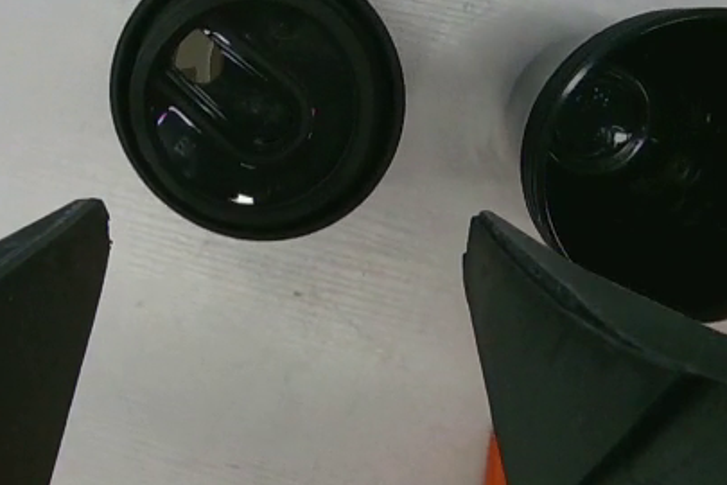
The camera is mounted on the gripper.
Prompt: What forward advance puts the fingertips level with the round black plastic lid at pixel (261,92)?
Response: 5.7 cm

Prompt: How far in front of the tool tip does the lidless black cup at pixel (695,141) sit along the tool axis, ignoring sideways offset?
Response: 8.2 cm

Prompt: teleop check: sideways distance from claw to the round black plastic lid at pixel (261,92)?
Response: 0.9 cm to the left

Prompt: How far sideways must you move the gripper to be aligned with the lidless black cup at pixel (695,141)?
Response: 14.5 cm to the right

